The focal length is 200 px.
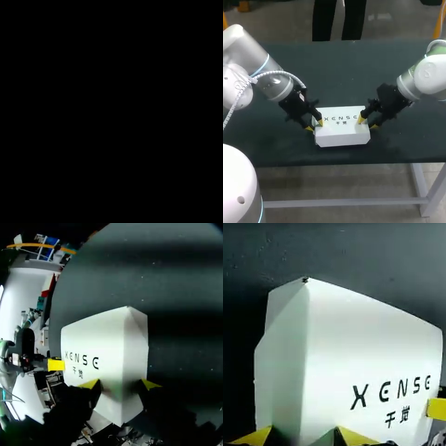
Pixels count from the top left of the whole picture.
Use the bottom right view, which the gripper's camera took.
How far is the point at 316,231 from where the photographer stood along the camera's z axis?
0.147 metres

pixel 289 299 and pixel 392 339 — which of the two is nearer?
pixel 289 299

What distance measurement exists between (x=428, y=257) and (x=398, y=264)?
0.109m

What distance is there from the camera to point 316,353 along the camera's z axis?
93 millimetres

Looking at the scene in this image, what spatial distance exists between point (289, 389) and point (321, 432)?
0.030 meters

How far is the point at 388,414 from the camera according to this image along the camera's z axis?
0.135 metres

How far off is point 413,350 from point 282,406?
11.4 centimetres

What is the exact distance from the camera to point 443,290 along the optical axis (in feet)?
1.064

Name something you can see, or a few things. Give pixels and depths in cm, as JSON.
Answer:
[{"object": "box", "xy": [351, 372], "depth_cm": 10.8}]

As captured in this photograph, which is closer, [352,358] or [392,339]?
[352,358]

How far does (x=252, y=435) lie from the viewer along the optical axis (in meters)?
0.083

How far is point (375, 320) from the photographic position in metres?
0.123

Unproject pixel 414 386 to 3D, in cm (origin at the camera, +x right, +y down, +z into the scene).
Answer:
(7.1, 4.4, 16.0)

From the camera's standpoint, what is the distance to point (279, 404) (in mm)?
98

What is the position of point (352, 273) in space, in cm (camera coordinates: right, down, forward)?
(1.7, -5.5, 17.2)

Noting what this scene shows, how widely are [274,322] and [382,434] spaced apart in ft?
0.363

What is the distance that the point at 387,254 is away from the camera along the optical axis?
0.679 feet

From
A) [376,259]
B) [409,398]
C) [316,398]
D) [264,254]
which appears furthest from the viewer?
[376,259]
